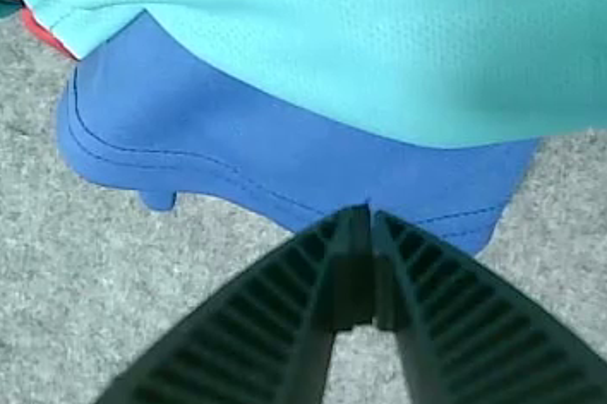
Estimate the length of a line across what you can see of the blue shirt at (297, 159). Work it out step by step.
Real span: about 13.1 cm
Edge pixels: (67, 86), (495, 222)
Apparent span = sqrt((495 - 67)^2 + (222 - 86)^2) = 449 px
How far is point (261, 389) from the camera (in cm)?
9.0
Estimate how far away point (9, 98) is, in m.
0.274
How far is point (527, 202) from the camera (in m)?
0.237
